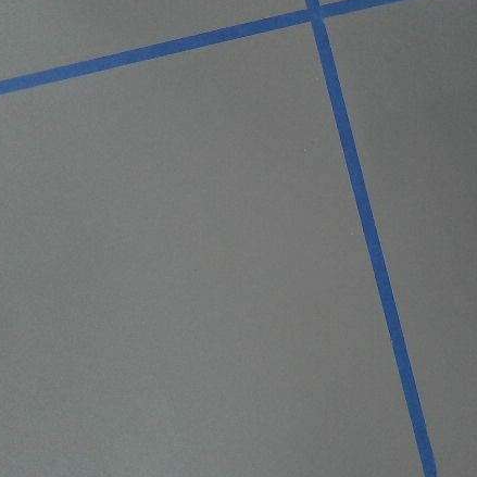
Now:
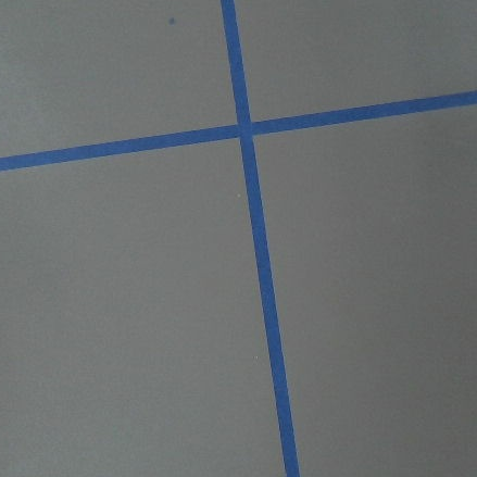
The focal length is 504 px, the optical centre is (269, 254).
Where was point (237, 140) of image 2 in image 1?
[308, 25]
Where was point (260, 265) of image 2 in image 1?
[344, 146]
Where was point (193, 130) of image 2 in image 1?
[264, 19]
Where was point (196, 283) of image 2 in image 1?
[283, 170]
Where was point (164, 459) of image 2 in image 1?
[272, 345]
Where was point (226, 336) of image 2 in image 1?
[319, 219]
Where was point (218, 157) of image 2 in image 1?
[292, 43]
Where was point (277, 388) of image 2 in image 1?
[374, 264]
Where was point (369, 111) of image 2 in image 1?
out of view
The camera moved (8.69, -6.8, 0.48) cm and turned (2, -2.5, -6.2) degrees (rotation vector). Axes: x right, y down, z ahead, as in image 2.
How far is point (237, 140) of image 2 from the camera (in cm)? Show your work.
Match in image 1: (308, 25)
Lens distortion: small
With the camera's turn undone = (308, 25) rotated by (-2, 2.5, 6.2) degrees = (353, 51)
Shift in x = 353 - 237 = 116 px
Pixels from centre = 353 - 269 = 84 px
Depth = (focal length * move right - pixels from centre * move ahead) / shift = (504 * 8.69 - 84 * 0.48) / 116 = (4379.76 - 40.32) / 116 = 4339.44 / 116 = 37.4 cm
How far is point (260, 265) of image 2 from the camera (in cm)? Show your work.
Match in image 1: (344, 146)
Lens distortion: small
With the camera's turn undone = (344, 146) rotated by (-2, 2.5, 6.2) degrees = (376, 173)
Shift in x = 376 - 260 = 116 px
Pixels from centre = 376 - 269 = 107 px
Depth = (focal length * move right - pixels from centre * move ahead) / shift = (504 * 8.69 - 107 * 0.48) / 116 = (4379.76 - 51.36) / 116 = 4328.4 / 116 = 37.3 cm
